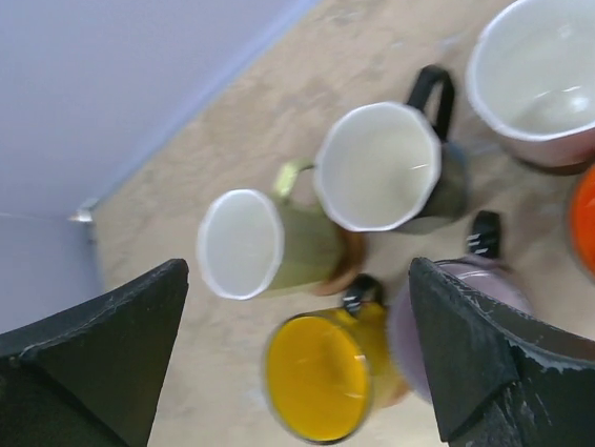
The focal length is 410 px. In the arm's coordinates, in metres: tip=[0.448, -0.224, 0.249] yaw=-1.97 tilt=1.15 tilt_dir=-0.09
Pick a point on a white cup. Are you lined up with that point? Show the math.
White cup: pixel (559, 67)
Going straight down, the gripper lands at: (462, 279)
Gap right in the picture ≈ 0.088 m
Gap up in the picture ≈ 0.136 m
Picture right, in the arm's axes = (cos(yaw), sin(yaw)) = (cos(-1.97), sin(-1.97)) = (-0.389, -0.921)
Picture up, in the arm's axes = (-sin(yaw), cos(yaw)) = (0.921, -0.389)
Move = gap right × picture right + gap up × picture up = 0.088 × (-0.389, -0.921) + 0.136 × (0.921, -0.389) = (0.091, -0.134) m
New position = tip + move = (0.448, -0.224) + (0.091, -0.134) = (0.539, -0.358) m
Length of the move = √(0.091² + (-0.134)²) = 0.162 m
Lined up (within 0.02 m)? 0.162 ≥ 0.02, so no
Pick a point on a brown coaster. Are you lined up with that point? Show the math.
Brown coaster: pixel (351, 263)
Going straight down, the gripper lands at: (462, 279)
Gap right in the picture ≈ -0.097 m
Gap up in the picture ≈ 0.016 m
Picture right, in the arm's axes = (cos(yaw), sin(yaw)) = (cos(-1.97), sin(-1.97)) = (-0.389, -0.921)
Picture up, in the arm's axes = (-sin(yaw), cos(yaw)) = (0.921, -0.389)
Move = gap right × picture right + gap up × picture up = -0.097 × (-0.389, -0.921) + 0.016 × (0.921, -0.389) = (0.052, 0.083) m
New position = tip + move = (0.448, -0.224) + (0.052, 0.083) = (0.500, -0.141) m
Length of the move = √(0.052² + 0.083²) = 0.098 m
Lined up (within 0.02 m)? 0.098 ≥ 0.02, so no
